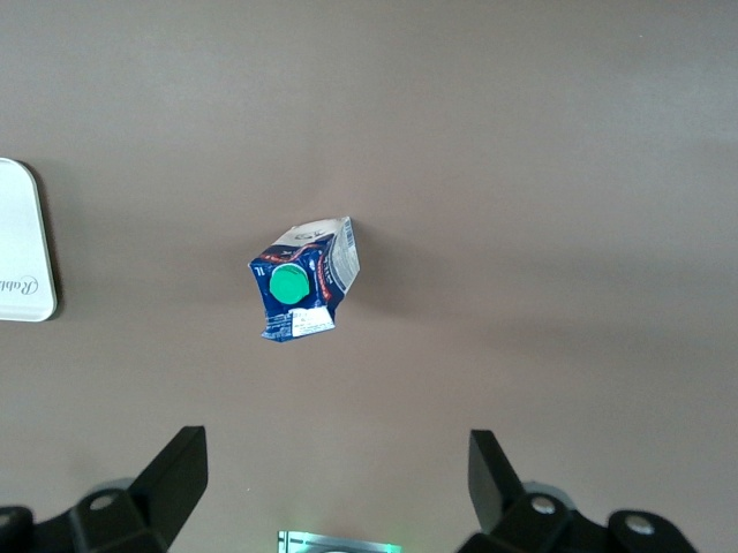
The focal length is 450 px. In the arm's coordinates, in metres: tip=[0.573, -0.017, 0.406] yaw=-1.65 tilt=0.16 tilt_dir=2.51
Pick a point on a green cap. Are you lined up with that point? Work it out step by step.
Green cap: pixel (288, 285)
Where the gripper would land: (387, 244)
Gap right in the image ≈ -0.075 m
Gap up in the image ≈ -0.002 m
Image right, in the arm's axes = (cos(yaw), sin(yaw)) = (cos(-1.65), sin(-1.65)) = (-0.079, -0.997)
Image up, in the arm's axes = (-sin(yaw), cos(yaw)) = (0.997, -0.079)
Move = gap right × image right + gap up × image up = -0.075 × (-0.079, -0.997) + (-0.002) × (0.997, -0.079) = (0.004, 0.075) m
New position = tip + move = (0.573, -0.017) + (0.004, 0.075) = (0.577, 0.058) m
Distance to move = √(0.004² + 0.075²) = 0.075 m
Lined up (within 0.02 m)? 0.075 ≥ 0.02, so no
